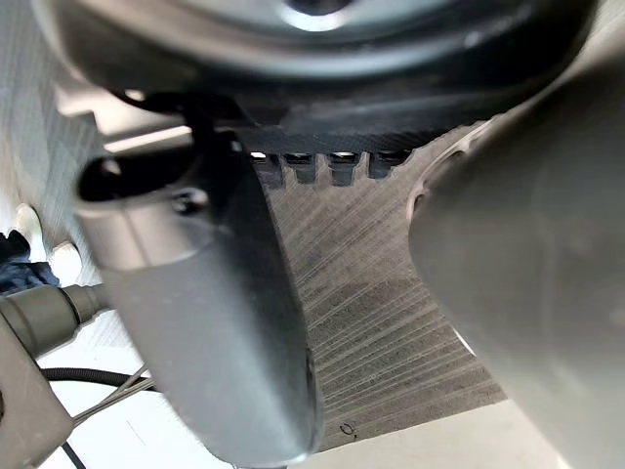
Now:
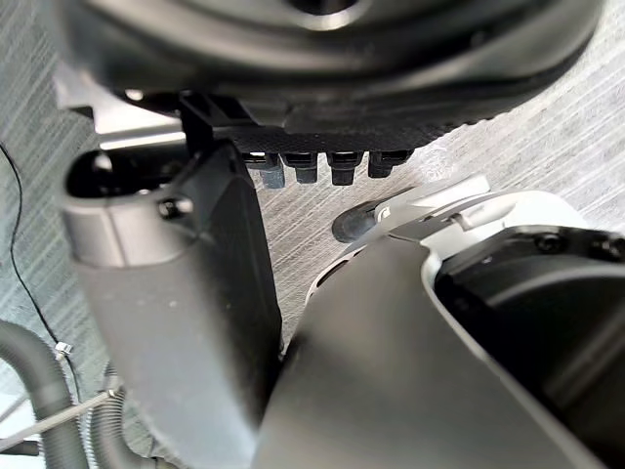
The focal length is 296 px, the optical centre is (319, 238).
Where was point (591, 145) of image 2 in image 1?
out of view
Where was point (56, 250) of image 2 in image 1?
hidden
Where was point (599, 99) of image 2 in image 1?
out of view
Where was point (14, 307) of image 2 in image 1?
hidden
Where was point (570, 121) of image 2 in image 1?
out of view
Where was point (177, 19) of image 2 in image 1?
moved
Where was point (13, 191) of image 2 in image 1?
hidden
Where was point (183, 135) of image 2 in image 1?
moved
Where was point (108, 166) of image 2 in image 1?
on the gripper
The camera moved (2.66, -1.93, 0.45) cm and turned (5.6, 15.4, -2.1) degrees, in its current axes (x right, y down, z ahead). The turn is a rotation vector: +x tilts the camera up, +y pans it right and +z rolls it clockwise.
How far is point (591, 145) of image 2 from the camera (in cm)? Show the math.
Match in image 1: out of view, so can't triangulate
Depth ≈ 53.5 cm
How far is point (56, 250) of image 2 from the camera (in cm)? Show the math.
Match in image 1: hidden, so can't triangulate
Depth ≈ 83.2 cm
